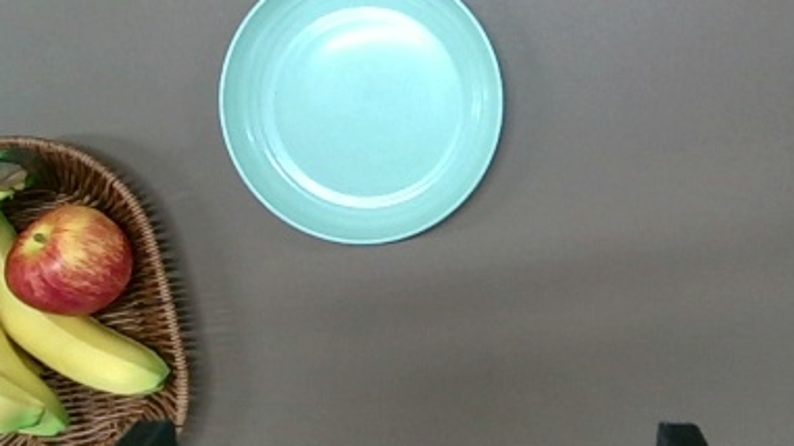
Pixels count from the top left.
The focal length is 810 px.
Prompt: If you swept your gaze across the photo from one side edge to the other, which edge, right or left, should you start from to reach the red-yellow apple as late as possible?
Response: right

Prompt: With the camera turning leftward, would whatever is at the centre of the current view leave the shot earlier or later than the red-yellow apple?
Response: earlier

